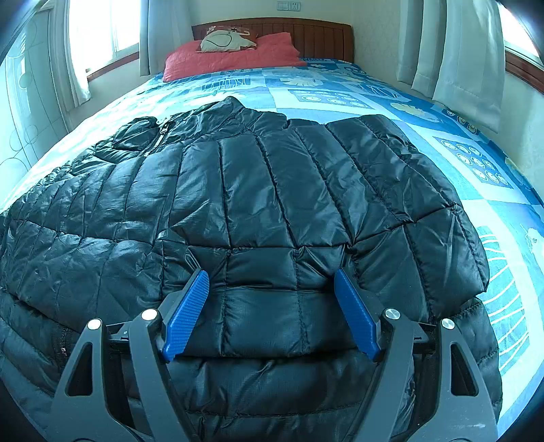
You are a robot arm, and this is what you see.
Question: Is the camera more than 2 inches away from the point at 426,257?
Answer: yes

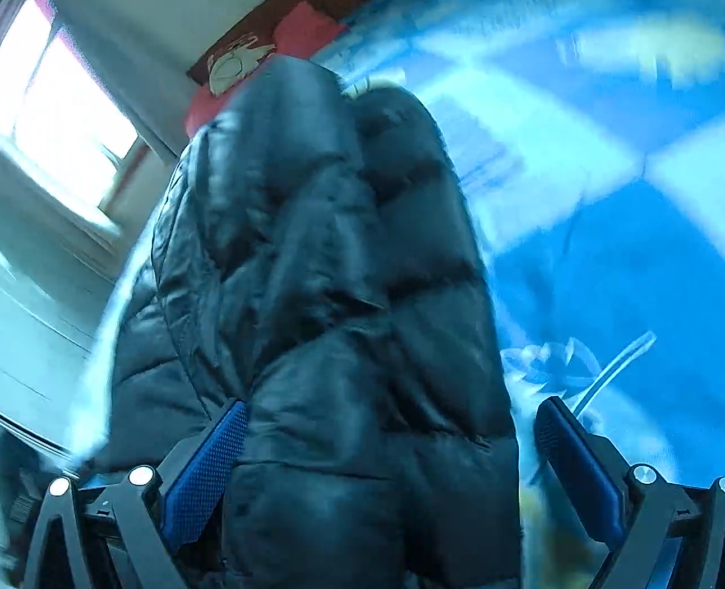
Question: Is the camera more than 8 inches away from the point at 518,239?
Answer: no

